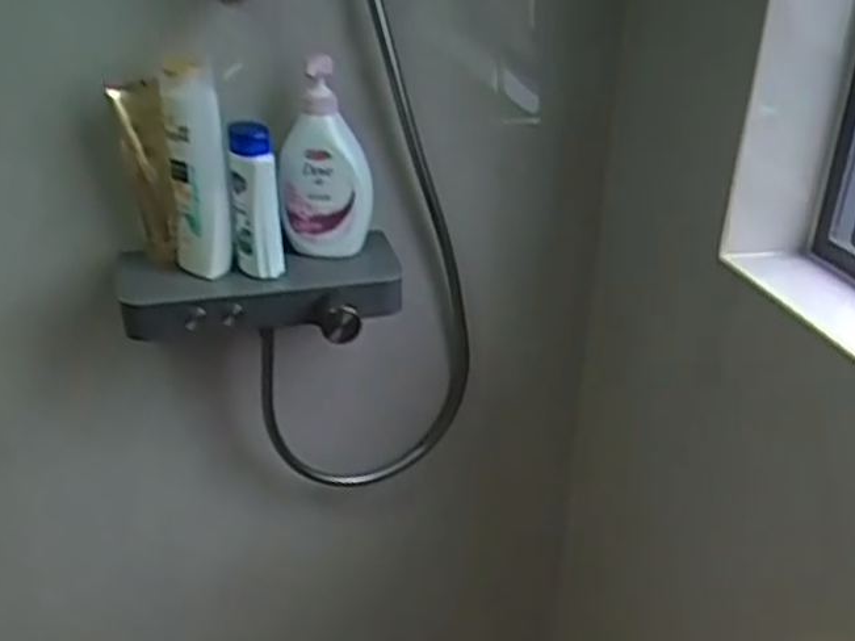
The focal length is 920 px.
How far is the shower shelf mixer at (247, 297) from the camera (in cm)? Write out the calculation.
Endpoints: (120, 307), (401, 283)
Physical span ~ 30.0 cm
Apparent span = sqrt((401 - 120)**2 + (307 - 283)**2) = 282 px
Distance from the camera = focal length * physical span / apparent span = 920 * 30.0 / 282 = 97.9 cm
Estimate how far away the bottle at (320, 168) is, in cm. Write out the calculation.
Endpoints: (325, 53), (325, 257)
Physical span ~ 21.2 cm
Apparent span = 257 - 53 = 204 px
Distance from the camera = focal length * physical span / apparent span = 920 * 21.2 / 204 = 95.6 cm
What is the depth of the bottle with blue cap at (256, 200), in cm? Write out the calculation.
Endpoints: (246, 120), (261, 279)
Physical span ~ 16.3 cm
Apparent span = sqrt((261 - 246)**2 + (279 - 120)**2) = 160 px
Distance from the camera = focal length * physical span / apparent span = 920 * 16.3 / 160 = 93.7 cm
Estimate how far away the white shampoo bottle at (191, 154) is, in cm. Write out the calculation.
Endpoints: (185, 57), (208, 279)
Physical span ~ 22.2 cm
Apparent span = sqrt((208 - 185)**2 + (279 - 57)**2) = 223 px
Distance from the camera = focal length * physical span / apparent span = 920 * 22.2 / 223 = 91.6 cm
